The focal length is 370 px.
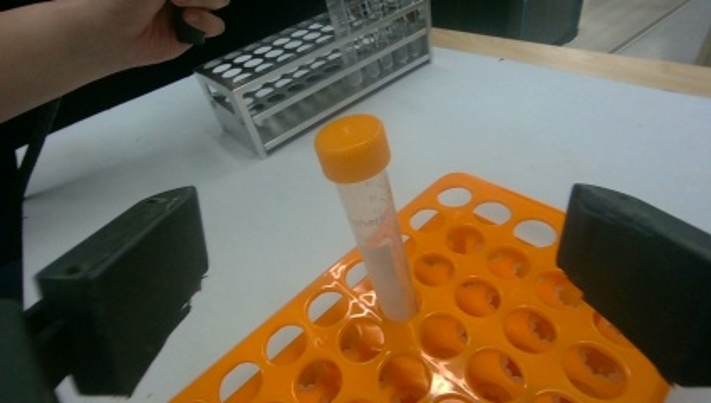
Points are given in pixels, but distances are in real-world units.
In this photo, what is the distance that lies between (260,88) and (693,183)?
1.099ft

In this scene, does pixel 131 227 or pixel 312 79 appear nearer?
pixel 131 227

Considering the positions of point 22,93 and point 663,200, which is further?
point 22,93

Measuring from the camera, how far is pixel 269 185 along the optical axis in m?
0.319

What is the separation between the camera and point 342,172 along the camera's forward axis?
0.334 ft

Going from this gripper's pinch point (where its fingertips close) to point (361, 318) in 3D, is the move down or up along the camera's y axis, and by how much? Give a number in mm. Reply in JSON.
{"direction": "down", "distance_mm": 42}

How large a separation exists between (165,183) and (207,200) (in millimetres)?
66

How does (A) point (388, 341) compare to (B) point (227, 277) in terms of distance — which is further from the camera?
(B) point (227, 277)

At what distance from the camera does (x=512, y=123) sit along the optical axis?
0.318 meters

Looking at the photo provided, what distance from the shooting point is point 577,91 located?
0.335 m

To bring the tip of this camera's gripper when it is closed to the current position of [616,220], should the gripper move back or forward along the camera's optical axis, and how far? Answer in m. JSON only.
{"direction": "back", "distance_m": 0.042}

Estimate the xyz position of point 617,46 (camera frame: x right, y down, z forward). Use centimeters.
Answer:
(134.5, -79.2, 184.8)

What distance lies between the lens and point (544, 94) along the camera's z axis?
0.341 metres

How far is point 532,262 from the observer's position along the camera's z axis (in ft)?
0.506

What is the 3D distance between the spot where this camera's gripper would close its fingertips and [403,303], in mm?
45

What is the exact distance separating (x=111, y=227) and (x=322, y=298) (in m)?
0.134

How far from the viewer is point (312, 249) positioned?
253 mm

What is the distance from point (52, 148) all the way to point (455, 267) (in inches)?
21.35

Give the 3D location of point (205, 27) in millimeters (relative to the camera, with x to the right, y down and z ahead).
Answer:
(-134, -155, 325)

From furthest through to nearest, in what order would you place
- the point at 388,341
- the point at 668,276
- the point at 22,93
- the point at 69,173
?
1. the point at 69,173
2. the point at 22,93
3. the point at 388,341
4. the point at 668,276

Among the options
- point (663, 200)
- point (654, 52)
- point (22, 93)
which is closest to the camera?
point (663, 200)

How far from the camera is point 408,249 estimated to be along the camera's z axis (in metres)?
0.178

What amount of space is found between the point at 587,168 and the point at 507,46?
11.67 inches

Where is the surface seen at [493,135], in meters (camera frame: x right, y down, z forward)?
(0.118, -0.056, 0.309)

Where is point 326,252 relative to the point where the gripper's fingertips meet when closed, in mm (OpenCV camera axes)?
(-28, 28, 135)

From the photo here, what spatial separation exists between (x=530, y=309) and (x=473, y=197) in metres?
0.067

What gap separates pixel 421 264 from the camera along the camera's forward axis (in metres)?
0.168
